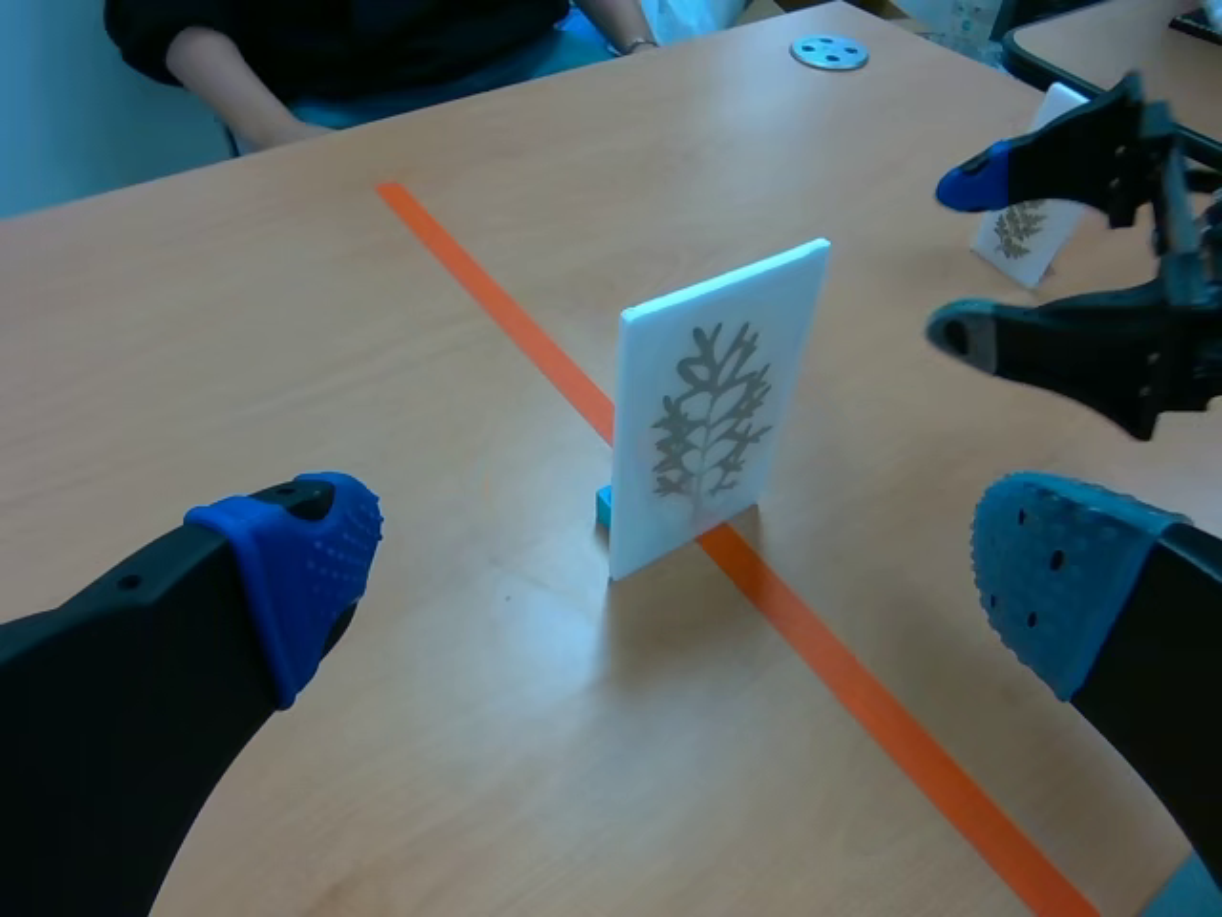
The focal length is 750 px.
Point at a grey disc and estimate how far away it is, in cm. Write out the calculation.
Position in the image: (829, 52)
Opposite edges: (791, 52), (867, 52)
Apparent size = 867 - 791 = 76 px
Real size: about 7.8 cm
Depth = focal length * real size / apparent size = 750 * 7.8 / 76 = 77.0 cm
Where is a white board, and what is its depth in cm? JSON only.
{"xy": [711, 352], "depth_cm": 27.7}
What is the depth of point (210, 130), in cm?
99.3
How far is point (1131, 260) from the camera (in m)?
0.539
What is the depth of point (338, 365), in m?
0.436
